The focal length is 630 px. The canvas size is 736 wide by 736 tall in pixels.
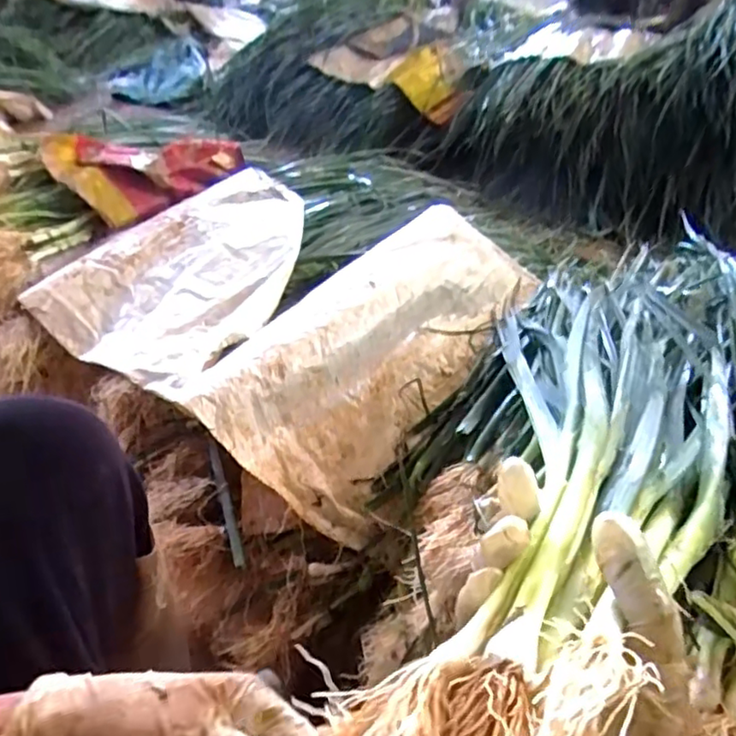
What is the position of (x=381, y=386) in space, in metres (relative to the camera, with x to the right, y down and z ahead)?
(0.016, 0.022, 0.753)

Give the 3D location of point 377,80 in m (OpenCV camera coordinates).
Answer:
(0.034, -0.984, 2.153)

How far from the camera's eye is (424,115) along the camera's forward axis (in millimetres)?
1933

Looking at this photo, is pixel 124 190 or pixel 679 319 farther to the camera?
pixel 124 190

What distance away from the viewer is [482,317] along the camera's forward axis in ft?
2.96

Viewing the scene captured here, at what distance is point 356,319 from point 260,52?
1.78m

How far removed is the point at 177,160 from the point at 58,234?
0.820 feet

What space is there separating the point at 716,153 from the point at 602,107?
1.024 ft

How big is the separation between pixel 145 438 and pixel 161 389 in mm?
64

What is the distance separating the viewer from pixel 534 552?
0.881ft

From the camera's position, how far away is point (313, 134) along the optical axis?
2.04 m

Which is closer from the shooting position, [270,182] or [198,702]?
[198,702]

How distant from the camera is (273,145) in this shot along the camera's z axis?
2.08 m

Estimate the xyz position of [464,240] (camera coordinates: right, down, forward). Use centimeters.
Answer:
(14.7, -19.5, 95.9)

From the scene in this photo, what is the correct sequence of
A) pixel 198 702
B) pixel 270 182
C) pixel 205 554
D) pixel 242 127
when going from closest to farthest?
1. pixel 198 702
2. pixel 205 554
3. pixel 270 182
4. pixel 242 127

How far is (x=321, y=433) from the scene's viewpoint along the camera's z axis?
0.69 metres

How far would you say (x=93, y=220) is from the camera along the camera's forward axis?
3.493ft

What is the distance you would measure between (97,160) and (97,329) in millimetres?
442

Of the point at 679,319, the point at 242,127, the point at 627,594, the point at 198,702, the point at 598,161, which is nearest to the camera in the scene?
the point at 627,594

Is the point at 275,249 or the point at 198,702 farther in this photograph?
the point at 275,249

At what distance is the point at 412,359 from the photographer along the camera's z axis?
796 millimetres

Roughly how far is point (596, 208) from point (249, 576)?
1.37 metres

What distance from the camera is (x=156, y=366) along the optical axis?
741mm
